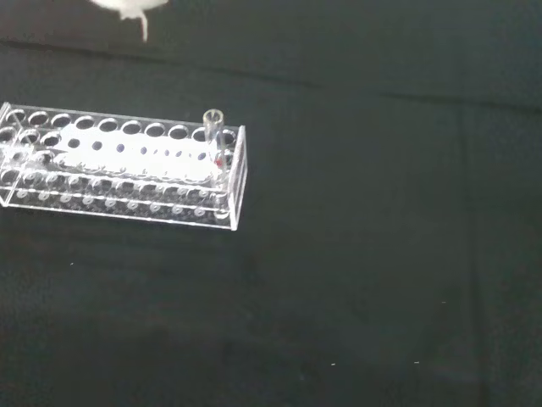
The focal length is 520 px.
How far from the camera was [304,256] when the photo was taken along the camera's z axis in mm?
522

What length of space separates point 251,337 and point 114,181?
218 mm

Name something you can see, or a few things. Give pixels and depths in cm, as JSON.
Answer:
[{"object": "tube", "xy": [212, 142], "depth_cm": 45.6}]

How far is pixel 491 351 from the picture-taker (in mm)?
470

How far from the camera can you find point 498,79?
0.674 m

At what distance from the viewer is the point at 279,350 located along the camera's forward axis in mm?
467

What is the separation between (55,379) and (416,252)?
35.7 centimetres

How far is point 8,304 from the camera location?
19.24 inches

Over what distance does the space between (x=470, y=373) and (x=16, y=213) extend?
0.471 meters

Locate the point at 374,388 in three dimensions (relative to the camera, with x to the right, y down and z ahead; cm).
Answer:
(8.8, 16.0, 45.0)

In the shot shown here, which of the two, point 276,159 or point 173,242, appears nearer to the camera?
point 173,242

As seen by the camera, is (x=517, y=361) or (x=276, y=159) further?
(x=276, y=159)

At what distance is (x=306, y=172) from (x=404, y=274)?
156 millimetres

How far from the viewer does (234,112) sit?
0.634 m

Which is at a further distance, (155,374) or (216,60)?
(216,60)

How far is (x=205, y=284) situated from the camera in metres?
0.503

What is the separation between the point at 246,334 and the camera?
476mm

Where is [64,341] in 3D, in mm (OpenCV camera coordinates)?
(-188, 123, 470)
